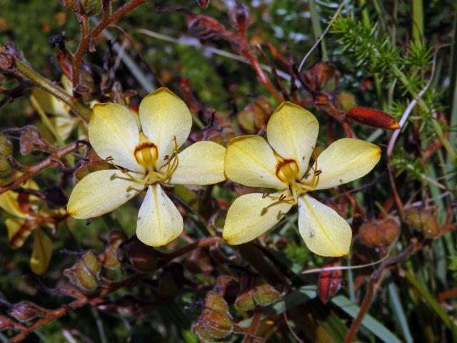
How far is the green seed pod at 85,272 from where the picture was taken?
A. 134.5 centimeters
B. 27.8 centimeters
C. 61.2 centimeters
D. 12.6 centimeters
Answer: B
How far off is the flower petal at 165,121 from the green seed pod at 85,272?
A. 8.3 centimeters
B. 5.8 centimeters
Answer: B
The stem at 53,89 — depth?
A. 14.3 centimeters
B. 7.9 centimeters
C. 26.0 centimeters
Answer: C
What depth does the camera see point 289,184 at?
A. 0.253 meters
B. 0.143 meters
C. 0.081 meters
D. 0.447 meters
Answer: A
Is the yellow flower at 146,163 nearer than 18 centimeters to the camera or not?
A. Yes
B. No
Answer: B
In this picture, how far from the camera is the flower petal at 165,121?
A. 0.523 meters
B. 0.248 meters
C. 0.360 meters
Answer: B
